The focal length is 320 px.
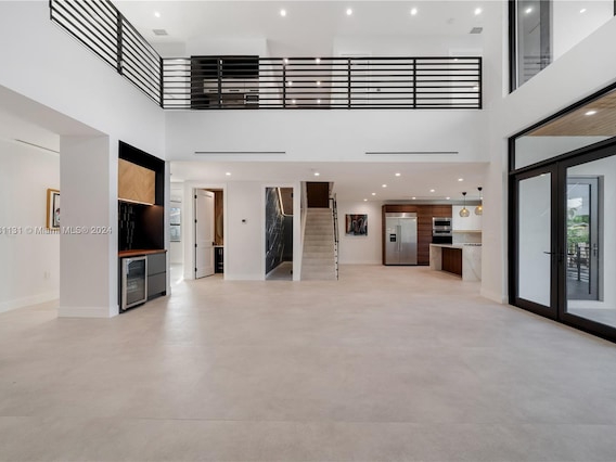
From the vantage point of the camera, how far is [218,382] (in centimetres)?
262

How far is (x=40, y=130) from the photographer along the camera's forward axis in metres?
4.82

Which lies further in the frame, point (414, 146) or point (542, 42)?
point (414, 146)

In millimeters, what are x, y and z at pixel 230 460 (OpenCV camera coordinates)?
(-409, 1217, 1713)

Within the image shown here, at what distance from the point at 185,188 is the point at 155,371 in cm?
692

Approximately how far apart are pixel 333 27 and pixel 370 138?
376 centimetres

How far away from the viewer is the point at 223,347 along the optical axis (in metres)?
3.44

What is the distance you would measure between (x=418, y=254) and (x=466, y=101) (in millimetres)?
6368

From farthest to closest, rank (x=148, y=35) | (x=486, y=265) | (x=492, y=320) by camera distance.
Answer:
1. (x=148, y=35)
2. (x=486, y=265)
3. (x=492, y=320)

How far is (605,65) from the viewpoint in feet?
11.3

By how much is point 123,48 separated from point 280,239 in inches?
296

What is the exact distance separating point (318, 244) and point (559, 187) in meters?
6.75

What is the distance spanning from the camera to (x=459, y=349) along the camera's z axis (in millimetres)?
3296

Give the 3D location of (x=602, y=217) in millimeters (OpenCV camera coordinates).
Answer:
(3580, -165, 3745)

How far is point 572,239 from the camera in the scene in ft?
13.6

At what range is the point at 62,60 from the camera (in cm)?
395

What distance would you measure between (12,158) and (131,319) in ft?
11.5

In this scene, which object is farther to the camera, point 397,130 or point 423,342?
point 397,130

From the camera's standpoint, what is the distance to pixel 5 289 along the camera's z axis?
17.6ft

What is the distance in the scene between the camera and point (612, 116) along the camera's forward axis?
354 centimetres

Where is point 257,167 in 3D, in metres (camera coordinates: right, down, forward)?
(-1.09, -1.38, 7.02)

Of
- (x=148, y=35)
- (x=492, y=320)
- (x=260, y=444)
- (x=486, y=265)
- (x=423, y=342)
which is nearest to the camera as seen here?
(x=260, y=444)

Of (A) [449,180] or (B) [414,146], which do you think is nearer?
(B) [414,146]
